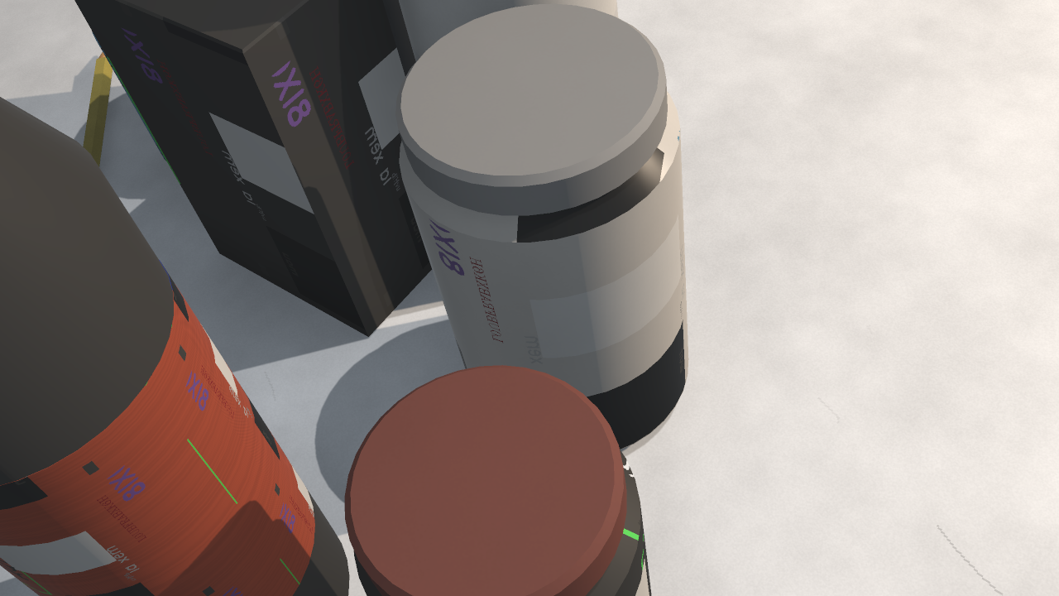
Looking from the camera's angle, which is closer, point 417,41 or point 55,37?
point 417,41

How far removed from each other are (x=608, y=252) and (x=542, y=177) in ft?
0.113

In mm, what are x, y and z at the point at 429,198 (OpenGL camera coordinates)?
(-28, 28, -288)

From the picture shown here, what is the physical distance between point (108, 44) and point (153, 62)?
26 millimetres

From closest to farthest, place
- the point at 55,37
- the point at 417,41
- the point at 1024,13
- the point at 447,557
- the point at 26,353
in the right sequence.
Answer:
the point at 26,353 → the point at 447,557 → the point at 417,41 → the point at 1024,13 → the point at 55,37

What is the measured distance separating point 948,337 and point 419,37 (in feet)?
0.731

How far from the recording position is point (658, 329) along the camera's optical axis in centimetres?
32.9

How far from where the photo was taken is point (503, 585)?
0.727ft

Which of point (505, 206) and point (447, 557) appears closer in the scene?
point (447, 557)

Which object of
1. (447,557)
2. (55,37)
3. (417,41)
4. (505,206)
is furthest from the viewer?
(55,37)

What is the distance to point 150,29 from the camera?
0.338 meters

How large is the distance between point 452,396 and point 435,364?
0.513 feet

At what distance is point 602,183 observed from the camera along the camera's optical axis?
271 mm

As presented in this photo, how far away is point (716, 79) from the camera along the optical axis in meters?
0.491

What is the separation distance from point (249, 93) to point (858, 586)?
0.823 feet

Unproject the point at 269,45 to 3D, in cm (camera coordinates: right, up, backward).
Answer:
(-8.0, 7.8, -31.7)

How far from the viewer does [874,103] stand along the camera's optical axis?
1.529 feet

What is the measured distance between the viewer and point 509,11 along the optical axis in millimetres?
309

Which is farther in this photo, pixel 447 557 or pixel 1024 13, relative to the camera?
pixel 1024 13

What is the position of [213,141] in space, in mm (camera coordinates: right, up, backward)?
(-115, 57, -374)

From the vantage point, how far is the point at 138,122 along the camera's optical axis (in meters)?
0.534

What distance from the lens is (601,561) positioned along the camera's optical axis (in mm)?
229

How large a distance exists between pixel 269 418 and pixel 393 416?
0.167 metres
